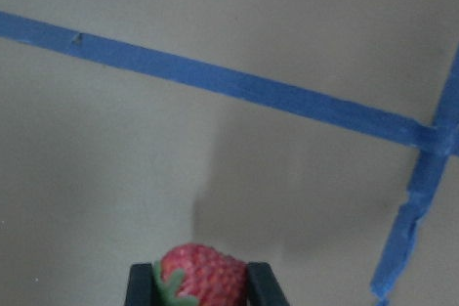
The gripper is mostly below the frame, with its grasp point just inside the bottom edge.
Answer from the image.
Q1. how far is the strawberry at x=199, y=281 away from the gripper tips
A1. 2.5 centimetres from the fingertips.

